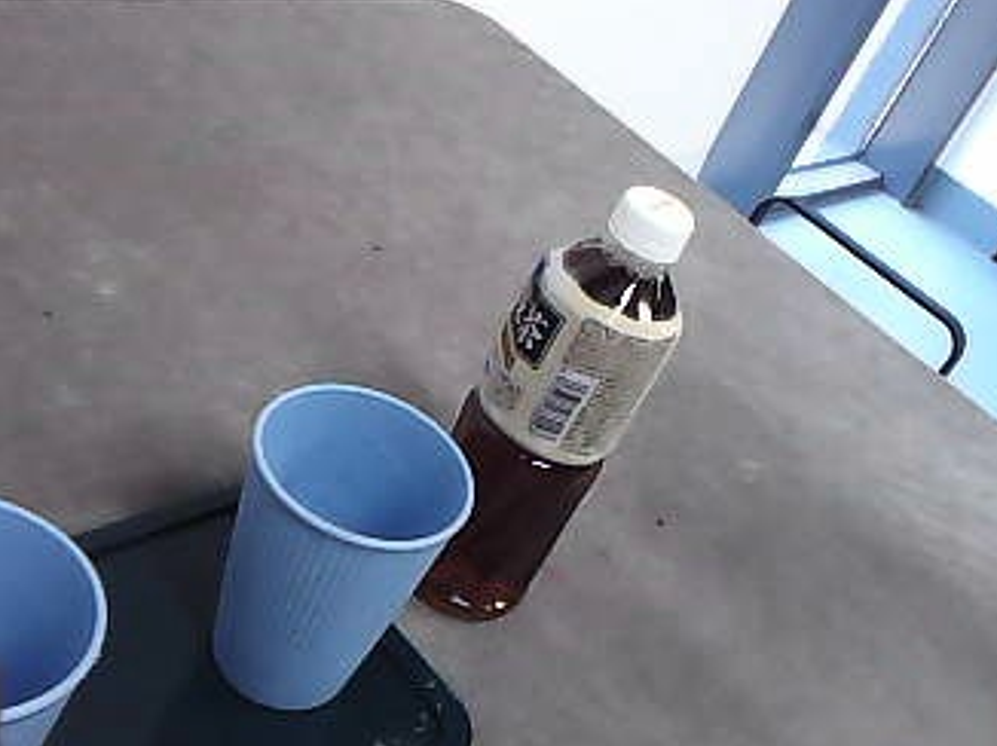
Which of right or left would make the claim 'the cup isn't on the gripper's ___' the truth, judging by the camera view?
right

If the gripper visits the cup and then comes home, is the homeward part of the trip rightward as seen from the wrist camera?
yes

